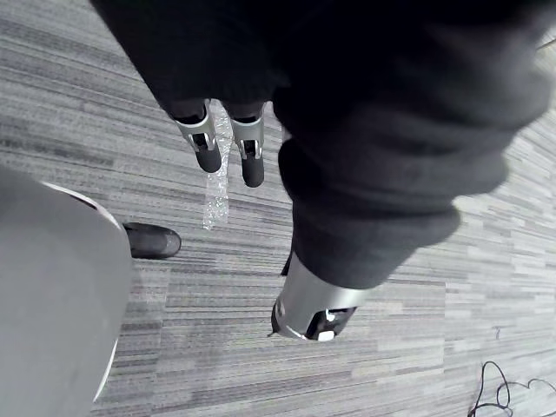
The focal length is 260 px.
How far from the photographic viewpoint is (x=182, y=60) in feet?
0.271

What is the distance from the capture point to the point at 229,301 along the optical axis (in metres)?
0.609

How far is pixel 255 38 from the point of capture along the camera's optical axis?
72 millimetres

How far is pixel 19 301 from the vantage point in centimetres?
13.0

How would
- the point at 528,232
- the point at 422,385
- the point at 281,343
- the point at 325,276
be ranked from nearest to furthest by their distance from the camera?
the point at 325,276 → the point at 281,343 → the point at 422,385 → the point at 528,232

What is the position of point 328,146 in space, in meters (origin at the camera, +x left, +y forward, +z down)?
(-0.011, 0.069, -0.018)

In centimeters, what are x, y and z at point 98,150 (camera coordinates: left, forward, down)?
(36.3, 51.3, -12.9)

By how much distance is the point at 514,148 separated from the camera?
1222 mm

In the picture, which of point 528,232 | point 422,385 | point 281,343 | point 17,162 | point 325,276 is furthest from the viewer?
point 528,232

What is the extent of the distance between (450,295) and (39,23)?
1.328m

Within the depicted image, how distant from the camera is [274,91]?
84 millimetres

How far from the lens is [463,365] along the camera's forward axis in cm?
96.1

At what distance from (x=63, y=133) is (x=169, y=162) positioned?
0.610 feet

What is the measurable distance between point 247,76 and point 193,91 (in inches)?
0.90

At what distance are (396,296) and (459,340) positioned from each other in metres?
0.365

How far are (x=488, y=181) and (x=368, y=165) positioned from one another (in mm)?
44

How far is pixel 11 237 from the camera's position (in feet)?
0.433

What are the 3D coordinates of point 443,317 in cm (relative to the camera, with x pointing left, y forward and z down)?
(-55.9, 92.5, 35.5)

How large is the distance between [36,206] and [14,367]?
0.277 feet

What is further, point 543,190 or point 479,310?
point 543,190

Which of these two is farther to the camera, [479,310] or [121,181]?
[479,310]

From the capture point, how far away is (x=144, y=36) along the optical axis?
7.4 centimetres

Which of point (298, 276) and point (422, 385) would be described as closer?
point (298, 276)
